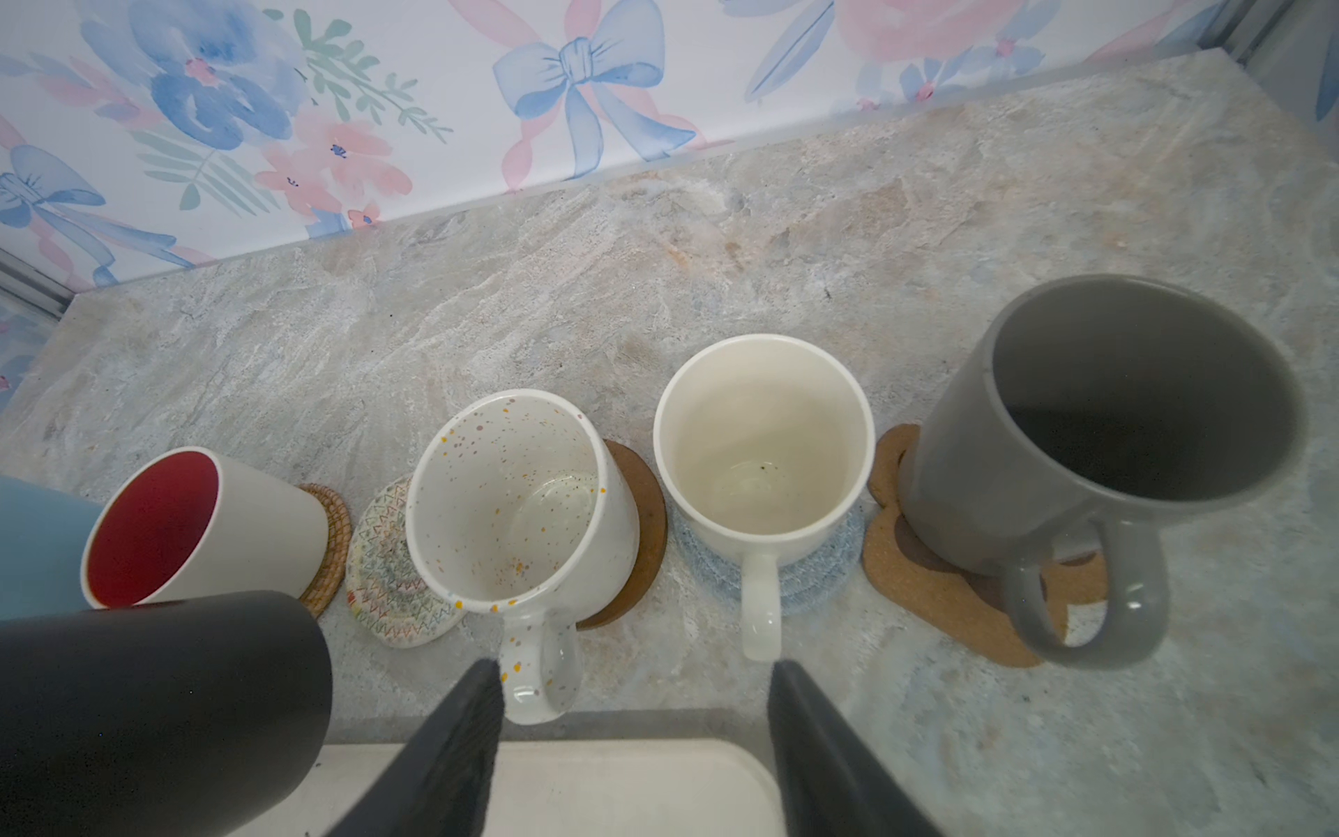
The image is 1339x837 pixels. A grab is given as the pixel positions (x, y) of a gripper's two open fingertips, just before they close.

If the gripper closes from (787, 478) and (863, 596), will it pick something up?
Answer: Yes

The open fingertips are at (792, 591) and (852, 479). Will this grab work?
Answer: No

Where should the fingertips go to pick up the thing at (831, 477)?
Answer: [[675, 512], [835, 543]]

